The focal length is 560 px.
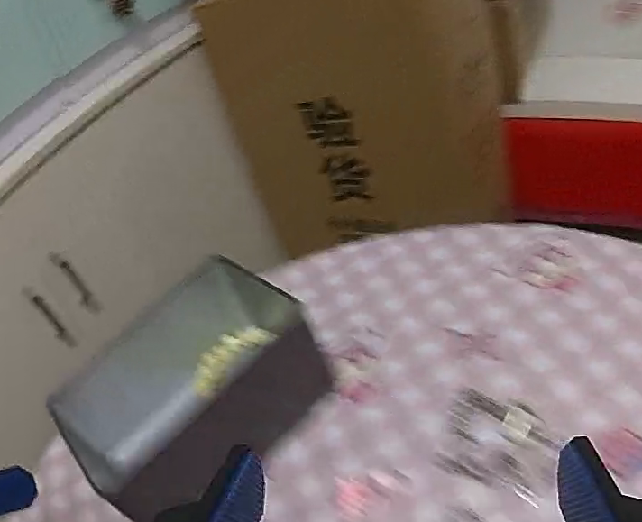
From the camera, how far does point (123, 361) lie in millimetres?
323

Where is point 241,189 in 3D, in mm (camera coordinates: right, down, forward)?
(-167, -148, 1146)

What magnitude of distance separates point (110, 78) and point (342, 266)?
735 millimetres

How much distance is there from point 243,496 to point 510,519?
17.6cm

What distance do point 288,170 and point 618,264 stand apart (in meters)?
0.837

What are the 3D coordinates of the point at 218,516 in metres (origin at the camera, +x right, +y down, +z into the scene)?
(-0.020, 0.045, 0.092)

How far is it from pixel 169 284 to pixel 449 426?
79.6 centimetres

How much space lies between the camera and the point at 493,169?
109.8 centimetres

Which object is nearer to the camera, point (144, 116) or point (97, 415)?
point (97, 415)

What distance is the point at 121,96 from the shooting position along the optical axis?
86.0 cm

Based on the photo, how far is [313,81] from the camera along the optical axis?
3.043ft

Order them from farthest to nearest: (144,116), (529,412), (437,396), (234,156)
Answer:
(234,156), (144,116), (437,396), (529,412)

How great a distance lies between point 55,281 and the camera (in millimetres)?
784

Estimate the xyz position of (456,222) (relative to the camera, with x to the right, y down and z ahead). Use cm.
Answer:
(25.0, -7.4, 101.4)

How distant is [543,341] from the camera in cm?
30.2

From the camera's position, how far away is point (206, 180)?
1056 mm

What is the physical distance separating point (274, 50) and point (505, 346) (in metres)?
0.758

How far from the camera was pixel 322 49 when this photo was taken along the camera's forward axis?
0.871 metres

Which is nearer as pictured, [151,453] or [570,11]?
[151,453]

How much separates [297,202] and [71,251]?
1.626 ft

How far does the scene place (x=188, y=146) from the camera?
1007 mm

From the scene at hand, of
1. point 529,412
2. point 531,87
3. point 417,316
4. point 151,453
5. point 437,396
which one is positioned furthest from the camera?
point 531,87
